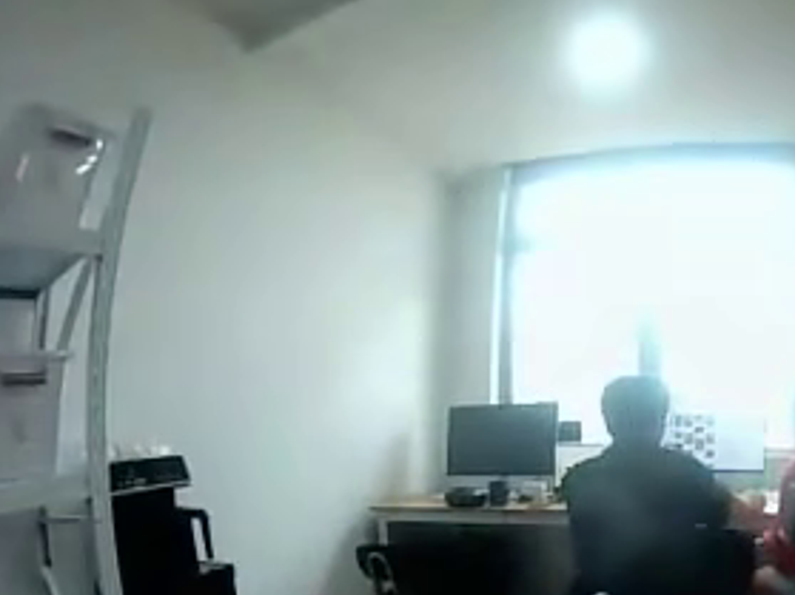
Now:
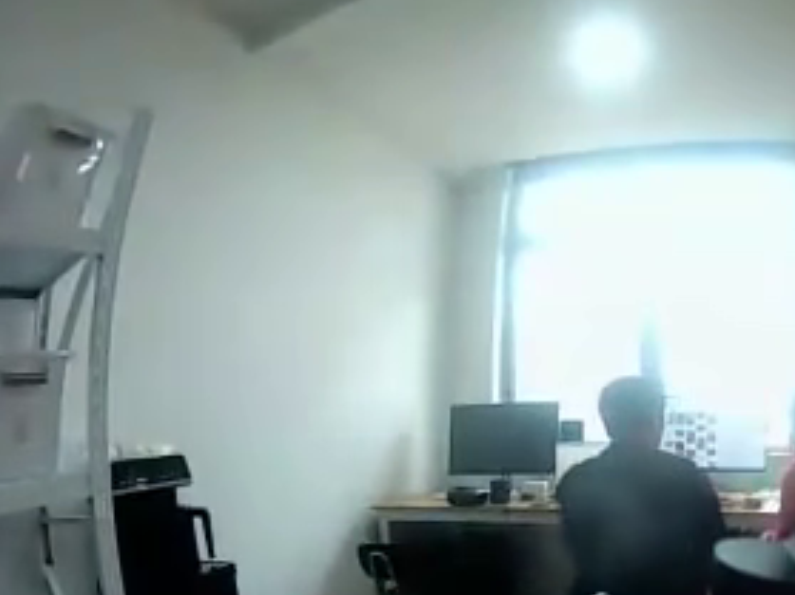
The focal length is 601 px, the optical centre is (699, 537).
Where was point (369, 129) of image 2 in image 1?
[367, 130]
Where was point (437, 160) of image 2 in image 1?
[435, 161]
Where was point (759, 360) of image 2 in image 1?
[757, 361]
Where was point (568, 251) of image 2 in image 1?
[566, 253]
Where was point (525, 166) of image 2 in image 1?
[523, 167]
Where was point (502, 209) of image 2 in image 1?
[500, 210]
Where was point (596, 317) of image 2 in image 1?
[595, 318]
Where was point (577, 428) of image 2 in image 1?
[575, 429]
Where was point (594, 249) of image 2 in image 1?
[592, 250]
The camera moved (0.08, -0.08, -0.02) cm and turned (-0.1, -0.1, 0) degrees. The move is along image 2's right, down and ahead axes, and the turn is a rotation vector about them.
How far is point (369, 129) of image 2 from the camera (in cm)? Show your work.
Same point in image 1: (367, 130)
Lens distortion: too large to triangulate
Depth: about 190.0 cm
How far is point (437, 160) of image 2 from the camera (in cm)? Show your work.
Same point in image 1: (435, 161)
Lens distortion: too large to triangulate
Depth: about 246.5 cm
